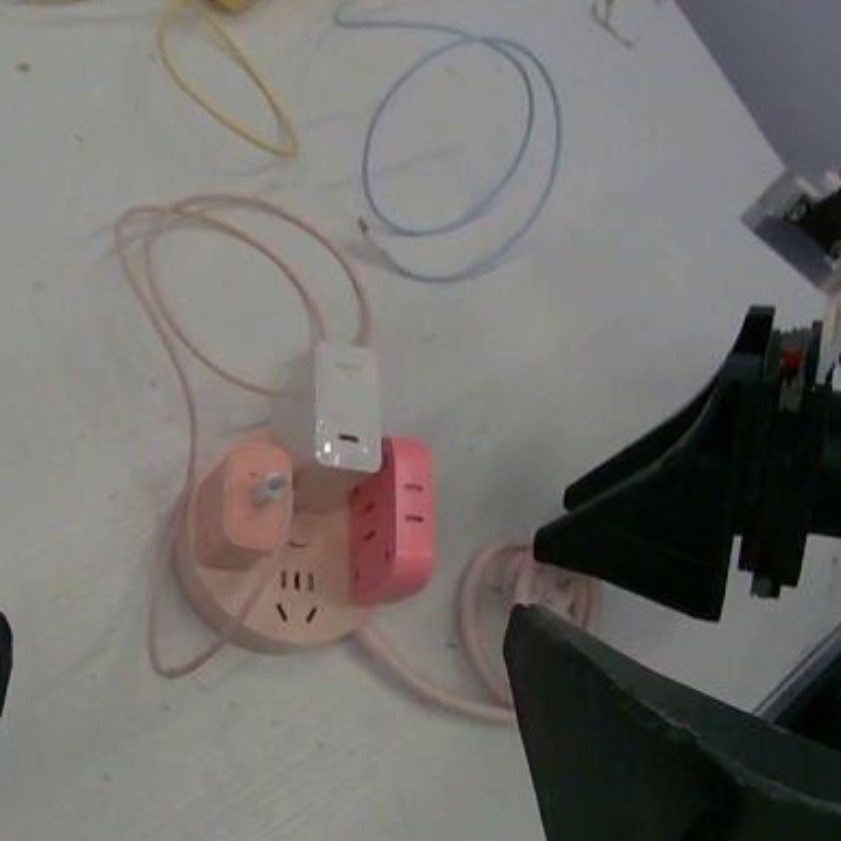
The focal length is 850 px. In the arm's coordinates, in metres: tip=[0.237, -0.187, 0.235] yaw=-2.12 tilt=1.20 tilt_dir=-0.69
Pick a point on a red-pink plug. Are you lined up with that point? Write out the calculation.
Red-pink plug: pixel (391, 504)
Where the gripper would land, going straight down: (90, 711)
Gap right in the picture ~ 0.101 m
Gap up in the picture ~ 0.076 m
Picture right, in the arm's axes = (cos(yaw), sin(yaw)) = (cos(-2.12), sin(-2.12)) = (-0.522, -0.853)
Picture up, in the arm's axes = (-sin(yaw), cos(yaw)) = (0.853, -0.522)
Move = gap right * picture right + gap up * picture up = 0.101 * (-0.522, -0.853) + 0.076 * (0.853, -0.522) = (0.012, -0.126) m
Target = tip + move = (0.237, -0.187) + (0.012, -0.126) = (0.249, -0.313) m
Length of the move = sqrt(0.012**2 + (-0.126)**2) = 0.127 m
Lined up (within 0.02 m)? 0.127 >= 0.02, so no
